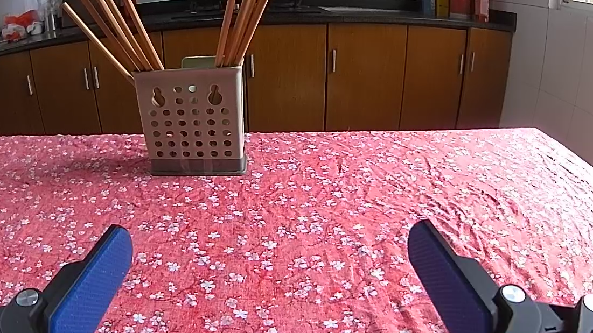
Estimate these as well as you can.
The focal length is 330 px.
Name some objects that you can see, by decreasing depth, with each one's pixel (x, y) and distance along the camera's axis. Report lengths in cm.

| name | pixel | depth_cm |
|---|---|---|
| brown wooden cabinet | [487, 62] | 160.9 |
| brown wooden cabinet | [435, 56] | 158.5 |
| brown wooden cabinet | [365, 63] | 158.0 |
| brown wooden cabinet | [285, 73] | 157.2 |
| brown wooden cabinet | [118, 111] | 156.3 |
| brown wooden cabinet | [64, 80] | 146.8 |

